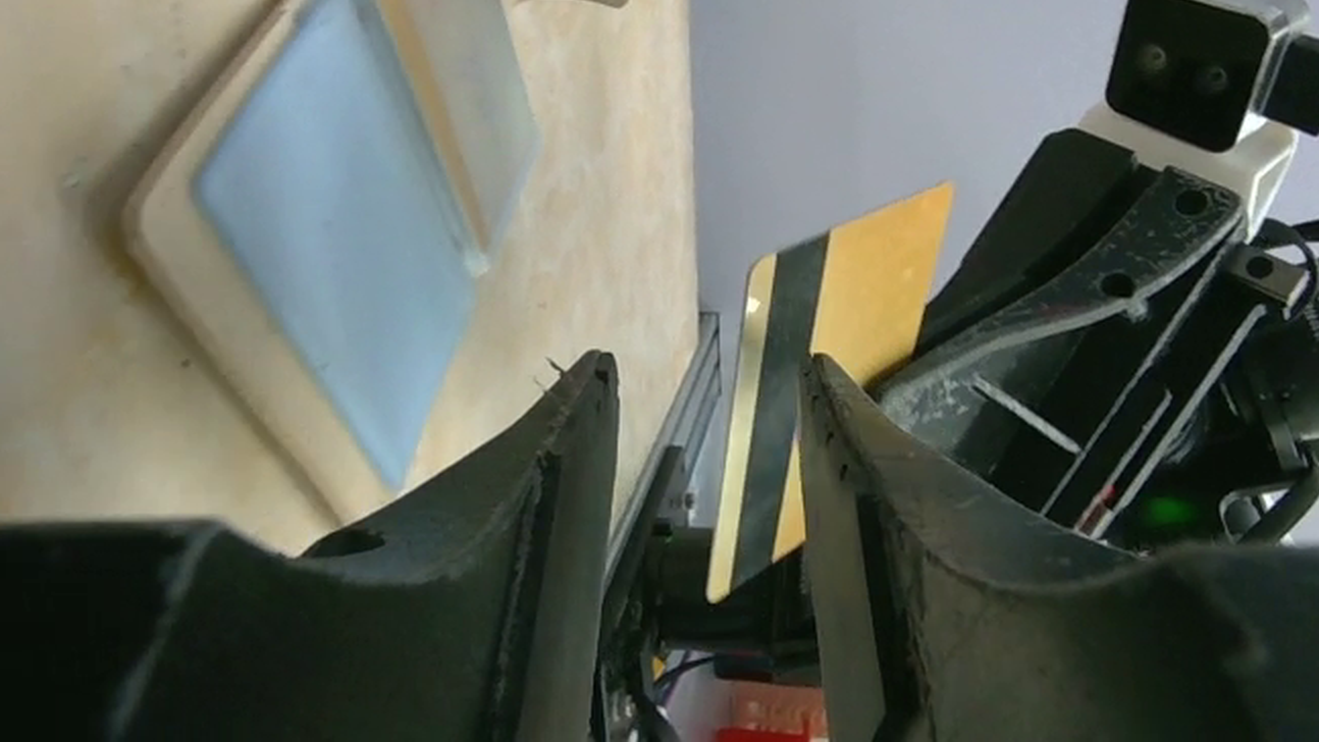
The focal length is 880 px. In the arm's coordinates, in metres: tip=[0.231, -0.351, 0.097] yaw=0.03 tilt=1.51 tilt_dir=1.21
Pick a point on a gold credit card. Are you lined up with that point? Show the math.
Gold credit card: at (838, 294)
Where the gripper would land if lowered vertically: (288, 377)
Offset right in the image: about 0.008 m
Offset up in the image: about 0.015 m
Image right, in the arm's axes = (cos(yaw), sin(yaw)) = (cos(0.03), sin(0.03)) = (1.000, 0.030)
Image up, in the arm's axes = (-sin(yaw), cos(yaw)) = (-0.030, 1.000)
Move = offset right * image right + offset up * image up = 0.008 * (1.000, 0.030) + 0.015 * (-0.030, 1.000) = (0.008, 0.015) m
Target = tip + move = (0.231, -0.351) + (0.008, 0.015) = (0.239, -0.336) m
Length of the move = sqrt(0.008^2 + 0.015^2) = 0.017 m
Lined up (within 0.02 m)? 0.017 < 0.02, so yes
